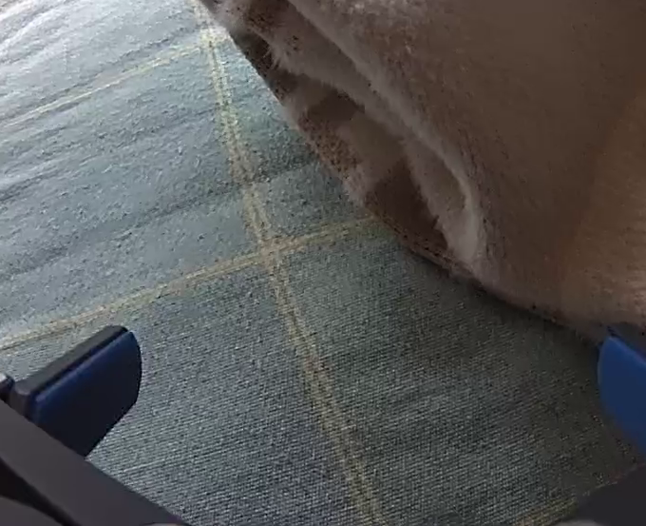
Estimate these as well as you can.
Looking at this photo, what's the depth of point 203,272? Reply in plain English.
In this image, the depth of point 203,272 is roughly 0.298m.

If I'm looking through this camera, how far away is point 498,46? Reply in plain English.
The depth of point 498,46 is 0.227m.

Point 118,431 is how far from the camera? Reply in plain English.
Point 118,431 is at a depth of 0.265m.

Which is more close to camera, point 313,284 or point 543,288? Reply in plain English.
Measured from the camera, the closer of point 313,284 and point 543,288 is point 543,288.

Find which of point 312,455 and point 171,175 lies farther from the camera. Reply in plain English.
When point 312,455 and point 171,175 are compared by camera distance, the farther is point 171,175.

